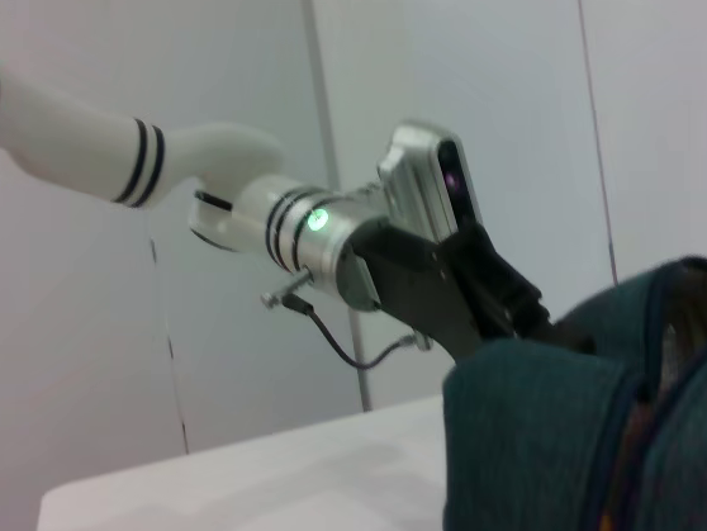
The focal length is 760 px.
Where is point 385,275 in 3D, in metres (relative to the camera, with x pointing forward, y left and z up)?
(0.363, -0.015, -0.005)

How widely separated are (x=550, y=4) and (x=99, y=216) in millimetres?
983

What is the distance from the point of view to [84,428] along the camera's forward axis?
1490mm

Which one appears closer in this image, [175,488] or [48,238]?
[175,488]

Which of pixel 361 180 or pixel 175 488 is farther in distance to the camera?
pixel 361 180

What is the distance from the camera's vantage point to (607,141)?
27.96 inches

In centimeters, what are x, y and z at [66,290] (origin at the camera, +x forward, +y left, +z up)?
(145.6, 53.8, -4.7)

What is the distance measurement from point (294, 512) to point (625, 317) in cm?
36.2

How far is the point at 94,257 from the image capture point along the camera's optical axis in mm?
1458

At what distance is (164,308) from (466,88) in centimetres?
81.7

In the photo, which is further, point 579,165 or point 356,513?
point 579,165

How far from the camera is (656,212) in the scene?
2.201 ft

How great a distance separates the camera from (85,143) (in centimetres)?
41.9

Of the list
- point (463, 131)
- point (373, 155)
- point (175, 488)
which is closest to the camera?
point (175, 488)

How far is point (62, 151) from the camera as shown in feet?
1.36

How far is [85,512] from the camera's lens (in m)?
0.63

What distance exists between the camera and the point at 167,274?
4.868 feet

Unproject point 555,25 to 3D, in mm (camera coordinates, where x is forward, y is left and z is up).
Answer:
(745, -196, 233)

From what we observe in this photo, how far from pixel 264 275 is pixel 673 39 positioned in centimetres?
101.2

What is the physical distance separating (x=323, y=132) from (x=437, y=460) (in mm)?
963

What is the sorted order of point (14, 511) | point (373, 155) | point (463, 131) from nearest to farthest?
point (463, 131), point (373, 155), point (14, 511)

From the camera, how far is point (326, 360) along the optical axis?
154.3 centimetres

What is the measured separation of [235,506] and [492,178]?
49.0 centimetres
